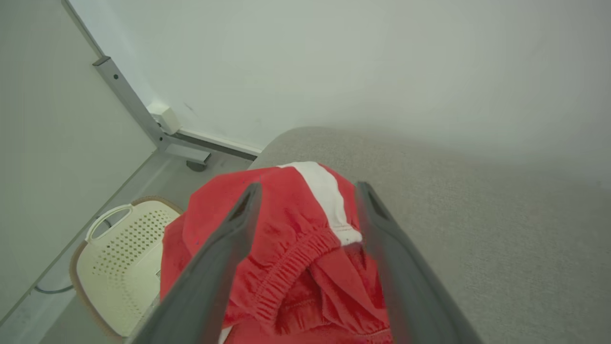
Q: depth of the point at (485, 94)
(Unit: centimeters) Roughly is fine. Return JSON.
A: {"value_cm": 37}
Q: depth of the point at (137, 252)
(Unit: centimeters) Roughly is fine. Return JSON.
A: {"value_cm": 61}
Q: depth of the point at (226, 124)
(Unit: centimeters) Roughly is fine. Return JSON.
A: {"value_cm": 65}
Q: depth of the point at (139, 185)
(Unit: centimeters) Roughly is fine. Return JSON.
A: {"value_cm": 77}
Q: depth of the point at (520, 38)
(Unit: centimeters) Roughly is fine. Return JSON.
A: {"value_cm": 31}
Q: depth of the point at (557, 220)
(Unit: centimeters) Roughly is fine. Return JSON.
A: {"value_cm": 28}
